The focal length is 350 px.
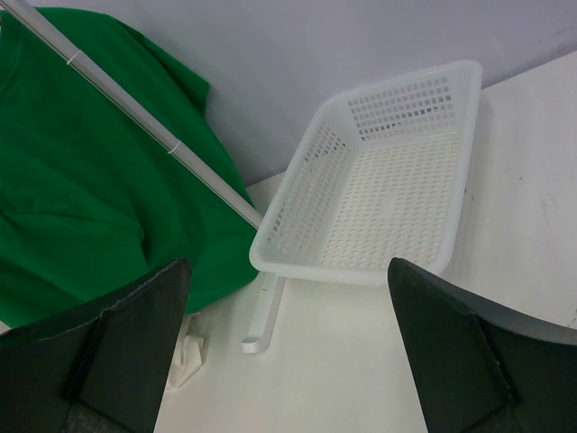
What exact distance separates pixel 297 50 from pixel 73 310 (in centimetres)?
56.1

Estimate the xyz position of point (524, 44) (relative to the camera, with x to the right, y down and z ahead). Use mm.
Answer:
(353, -267, 530)

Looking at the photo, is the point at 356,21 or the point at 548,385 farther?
the point at 356,21

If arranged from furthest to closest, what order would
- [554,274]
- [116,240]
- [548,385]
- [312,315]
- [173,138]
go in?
[312,315] > [173,138] > [116,240] > [554,274] > [548,385]

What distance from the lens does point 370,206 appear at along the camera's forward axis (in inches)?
21.73

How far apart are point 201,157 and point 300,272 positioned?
293 mm

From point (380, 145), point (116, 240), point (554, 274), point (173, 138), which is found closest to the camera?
point (554, 274)

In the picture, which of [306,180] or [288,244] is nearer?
[288,244]

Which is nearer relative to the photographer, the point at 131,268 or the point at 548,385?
the point at 548,385

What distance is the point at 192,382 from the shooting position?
1.780 ft

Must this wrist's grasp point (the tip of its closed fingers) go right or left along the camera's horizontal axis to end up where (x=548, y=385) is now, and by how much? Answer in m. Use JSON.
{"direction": "right", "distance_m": 0.045}

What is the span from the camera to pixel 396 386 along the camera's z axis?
38.0cm

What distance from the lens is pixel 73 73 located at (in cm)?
42.0

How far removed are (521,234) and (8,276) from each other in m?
0.55

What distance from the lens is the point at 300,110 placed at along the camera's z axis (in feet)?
2.12

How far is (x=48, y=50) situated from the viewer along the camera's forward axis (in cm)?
40.6

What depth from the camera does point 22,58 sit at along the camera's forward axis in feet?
1.27

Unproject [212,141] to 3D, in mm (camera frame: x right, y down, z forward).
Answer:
(-138, -137, 612)

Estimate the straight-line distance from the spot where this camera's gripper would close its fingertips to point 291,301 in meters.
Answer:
0.39

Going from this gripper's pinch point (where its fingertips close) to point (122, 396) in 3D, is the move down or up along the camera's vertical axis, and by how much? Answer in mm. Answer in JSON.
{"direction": "down", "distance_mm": 27}

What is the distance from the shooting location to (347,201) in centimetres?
58.5

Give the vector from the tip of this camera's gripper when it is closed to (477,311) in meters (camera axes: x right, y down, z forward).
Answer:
(0.048, 0.003, -0.062)

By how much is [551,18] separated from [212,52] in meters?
0.51

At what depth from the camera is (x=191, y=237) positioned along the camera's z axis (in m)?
0.52

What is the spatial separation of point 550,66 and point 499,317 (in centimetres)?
61.9

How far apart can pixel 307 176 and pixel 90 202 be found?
0.31 m

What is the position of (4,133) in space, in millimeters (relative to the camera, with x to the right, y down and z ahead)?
(-295, -88, 358)
